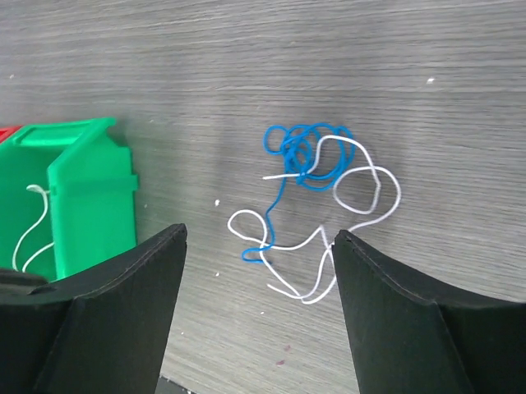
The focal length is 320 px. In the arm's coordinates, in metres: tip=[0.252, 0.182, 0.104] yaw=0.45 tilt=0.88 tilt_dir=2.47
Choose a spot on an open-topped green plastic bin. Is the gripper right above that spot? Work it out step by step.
Open-topped green plastic bin: at (71, 159)
Spot straight below the gripper: (317, 210)
Offset right in the picture: about -0.166 m
Offset up in the picture: about 0.034 m
Picture right, in the arm's axes = (cos(yaw), sin(yaw)) = (cos(0.45), sin(0.45)) = (0.900, 0.435)
Picture up, in the arm's axes = (-sin(yaw), cos(yaw)) = (-0.435, 0.900)
Move = offset right * picture right + offset up * picture up = -0.166 * (0.900, 0.435) + 0.034 * (-0.435, 0.900) = (-0.164, -0.042) m
Goal = tip + move = (0.252, 0.182) + (-0.164, -0.042) = (0.088, 0.140) m
Distance to move = sqrt((-0.164)^2 + (-0.042)^2) = 0.169 m
Lined up (within 0.02 m)? 0.169 >= 0.02, so no
